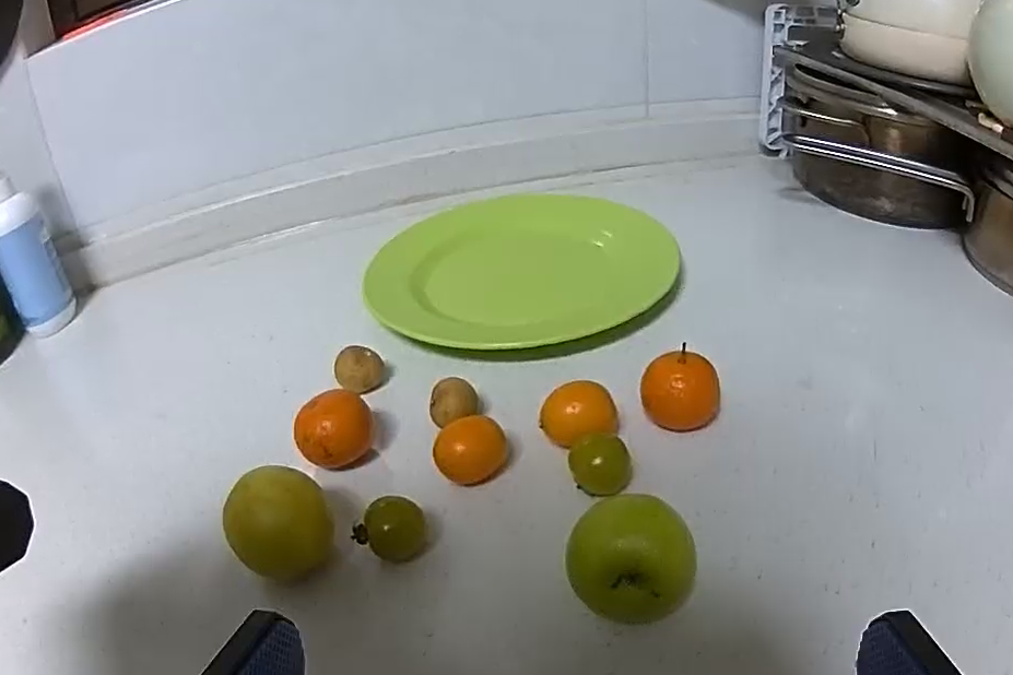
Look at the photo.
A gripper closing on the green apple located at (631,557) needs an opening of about 50mm.
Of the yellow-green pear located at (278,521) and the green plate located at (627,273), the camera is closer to the yellow-green pear.
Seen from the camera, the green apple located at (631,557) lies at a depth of 240mm.
